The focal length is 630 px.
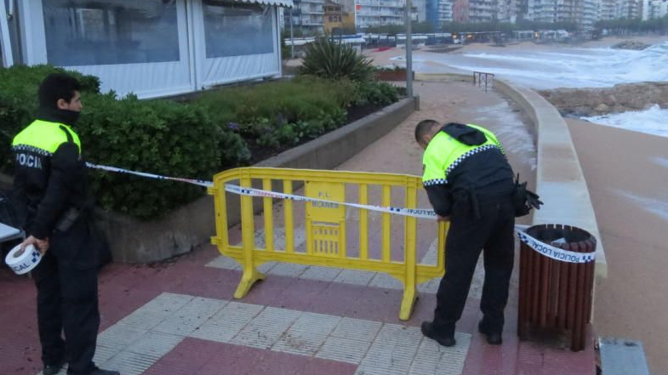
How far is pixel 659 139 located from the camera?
14.7m

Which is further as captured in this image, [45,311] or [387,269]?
[387,269]

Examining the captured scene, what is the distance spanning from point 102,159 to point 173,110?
800 mm

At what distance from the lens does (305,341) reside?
4.43 metres

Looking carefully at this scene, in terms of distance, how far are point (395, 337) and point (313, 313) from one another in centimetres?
73

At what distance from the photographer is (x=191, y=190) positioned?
20.2 feet

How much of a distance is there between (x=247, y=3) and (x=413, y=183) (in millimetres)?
12133

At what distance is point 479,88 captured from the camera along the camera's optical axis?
27.3 meters

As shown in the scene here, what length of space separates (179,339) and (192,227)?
1.96 metres

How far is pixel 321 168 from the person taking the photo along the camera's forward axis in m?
9.46

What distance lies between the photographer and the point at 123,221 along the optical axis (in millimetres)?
5895

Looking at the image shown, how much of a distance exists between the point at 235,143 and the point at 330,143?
2.42 meters

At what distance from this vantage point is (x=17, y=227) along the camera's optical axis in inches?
228

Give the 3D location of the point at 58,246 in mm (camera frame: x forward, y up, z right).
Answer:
(3636, -340, -1599)

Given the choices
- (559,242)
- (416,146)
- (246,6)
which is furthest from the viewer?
(246,6)

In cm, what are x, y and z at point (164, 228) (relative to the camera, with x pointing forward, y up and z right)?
(602, -39, -163)

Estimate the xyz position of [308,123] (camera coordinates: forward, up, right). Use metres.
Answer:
(10.19, 1.04, -0.42)

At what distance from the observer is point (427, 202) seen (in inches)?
317

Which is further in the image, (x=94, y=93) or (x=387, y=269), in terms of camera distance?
(x=94, y=93)

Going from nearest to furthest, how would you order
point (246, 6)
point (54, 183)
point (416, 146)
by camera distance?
point (54, 183), point (416, 146), point (246, 6)

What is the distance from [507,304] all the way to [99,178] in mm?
3698

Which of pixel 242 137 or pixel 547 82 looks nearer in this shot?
pixel 242 137

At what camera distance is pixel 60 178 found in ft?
11.4
